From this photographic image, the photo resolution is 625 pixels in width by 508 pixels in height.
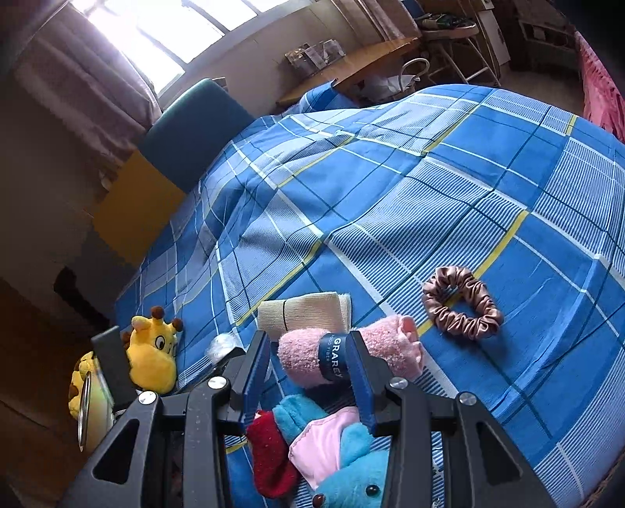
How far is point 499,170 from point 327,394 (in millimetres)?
296

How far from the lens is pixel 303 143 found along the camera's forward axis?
416mm

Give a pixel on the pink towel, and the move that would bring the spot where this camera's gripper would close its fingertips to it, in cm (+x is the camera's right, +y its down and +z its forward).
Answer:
[386, 346], offset (5.3, 1.3, 2.1)

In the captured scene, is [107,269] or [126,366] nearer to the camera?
[126,366]

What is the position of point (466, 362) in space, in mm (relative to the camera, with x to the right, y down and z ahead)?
(118, 66, 140)

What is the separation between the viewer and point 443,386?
143mm

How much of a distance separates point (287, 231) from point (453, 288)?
0.233 metres

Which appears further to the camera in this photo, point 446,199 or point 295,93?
point 295,93

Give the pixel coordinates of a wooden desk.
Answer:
[352, 63]

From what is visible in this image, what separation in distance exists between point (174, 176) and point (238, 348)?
758mm

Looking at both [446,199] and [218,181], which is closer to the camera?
[446,199]

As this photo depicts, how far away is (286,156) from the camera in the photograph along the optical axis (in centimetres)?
40.8

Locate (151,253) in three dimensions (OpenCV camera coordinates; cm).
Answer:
(-54.7, -6.8, 71.5)

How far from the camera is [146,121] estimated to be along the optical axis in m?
0.670

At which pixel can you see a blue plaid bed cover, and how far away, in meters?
[449, 188], 0.217 meters

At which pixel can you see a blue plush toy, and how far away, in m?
(344, 457), 0.125 m

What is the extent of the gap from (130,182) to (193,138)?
298mm

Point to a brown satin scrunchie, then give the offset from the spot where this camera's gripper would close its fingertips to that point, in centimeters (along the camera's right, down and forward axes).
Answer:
(463, 303), offset (12.5, -1.2, 3.3)

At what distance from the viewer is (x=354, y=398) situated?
7.12 inches

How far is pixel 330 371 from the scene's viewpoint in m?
0.172

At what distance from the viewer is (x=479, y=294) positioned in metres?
0.144

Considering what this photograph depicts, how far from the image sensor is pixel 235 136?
0.724 metres
